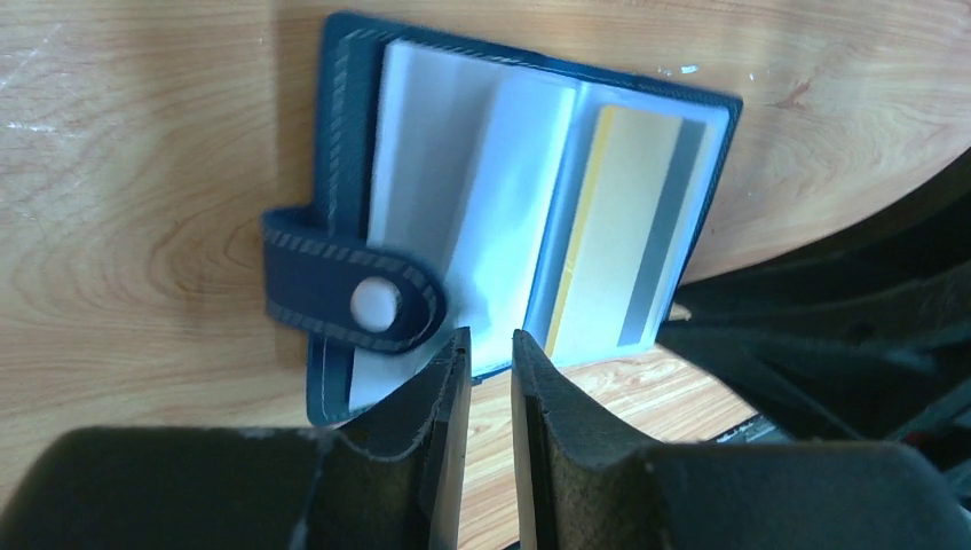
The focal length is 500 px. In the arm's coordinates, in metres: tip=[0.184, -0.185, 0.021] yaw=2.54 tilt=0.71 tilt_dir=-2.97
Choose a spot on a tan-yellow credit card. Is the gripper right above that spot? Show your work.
Tan-yellow credit card: at (648, 146)
Where the gripper would land: (479, 328)
Error right in the image ≈ 0.059 m
Error up in the image ≈ 0.052 m
Image right, in the arm's axes = (cos(yaw), sin(yaw)) = (cos(2.54), sin(2.54)) = (-0.824, 0.566)
Image up, in the arm's axes = (-sin(yaw), cos(yaw)) = (-0.566, -0.824)
Move = error right * image right + error up * image up = 0.059 * (-0.824, 0.566) + 0.052 * (-0.566, -0.824) = (-0.078, -0.009) m
New position = tip + move = (0.184, -0.185) + (-0.078, -0.009) = (0.106, -0.194) m
Distance to move = sqrt((-0.078)^2 + (-0.009)^2) = 0.079 m
Lined up (within 0.02 m)? 0.079 >= 0.02, so no
